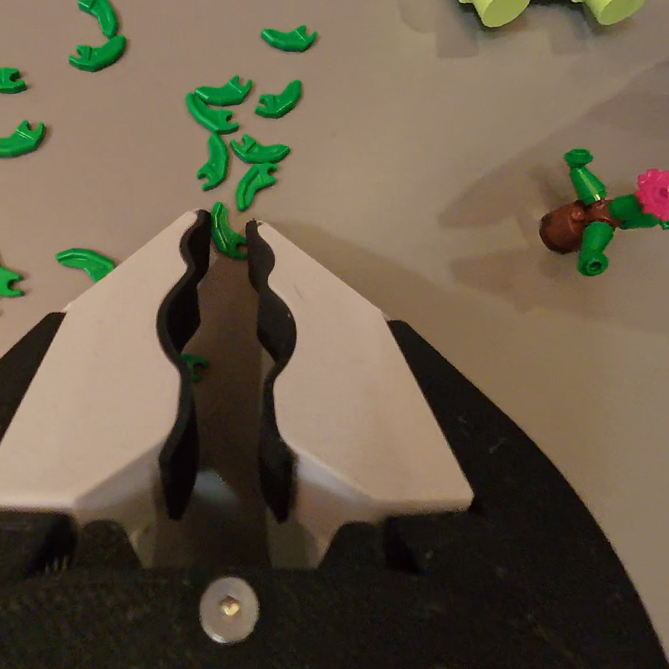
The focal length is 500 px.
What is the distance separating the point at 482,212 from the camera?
180 millimetres

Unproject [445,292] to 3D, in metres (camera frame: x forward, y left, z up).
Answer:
(0.171, -0.034, 0.015)

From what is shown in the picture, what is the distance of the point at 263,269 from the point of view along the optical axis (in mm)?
121

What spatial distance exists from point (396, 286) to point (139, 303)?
0.093m

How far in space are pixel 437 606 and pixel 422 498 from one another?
0.015 meters

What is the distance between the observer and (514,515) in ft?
0.236

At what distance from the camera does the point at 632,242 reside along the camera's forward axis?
0.199 m

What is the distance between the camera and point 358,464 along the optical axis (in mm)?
74

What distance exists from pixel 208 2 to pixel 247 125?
0.156 ft

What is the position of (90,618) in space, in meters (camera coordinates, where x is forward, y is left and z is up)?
(0.049, 0.025, -0.028)

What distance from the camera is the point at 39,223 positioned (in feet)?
0.419

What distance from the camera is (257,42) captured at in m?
0.157

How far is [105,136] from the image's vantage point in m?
0.137

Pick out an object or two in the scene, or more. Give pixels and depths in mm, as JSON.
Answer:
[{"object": "pink flower", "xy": [606, 211], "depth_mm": 168}]
